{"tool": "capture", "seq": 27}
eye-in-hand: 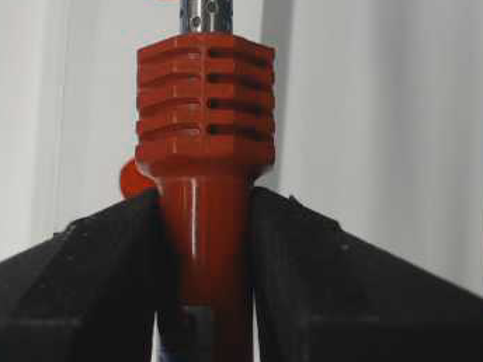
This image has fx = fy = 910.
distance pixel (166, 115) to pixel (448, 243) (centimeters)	17
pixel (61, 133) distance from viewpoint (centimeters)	26
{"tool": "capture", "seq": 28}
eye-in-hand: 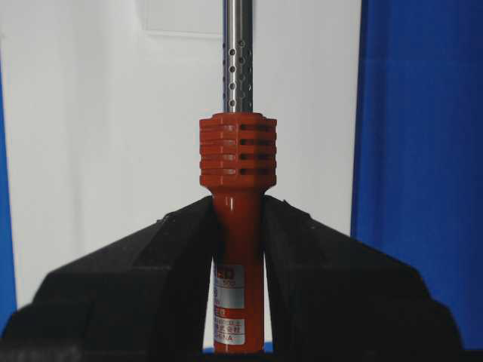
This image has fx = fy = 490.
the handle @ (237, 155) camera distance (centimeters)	15
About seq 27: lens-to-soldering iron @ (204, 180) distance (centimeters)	15
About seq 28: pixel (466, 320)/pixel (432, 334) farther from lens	pixel (466, 320)
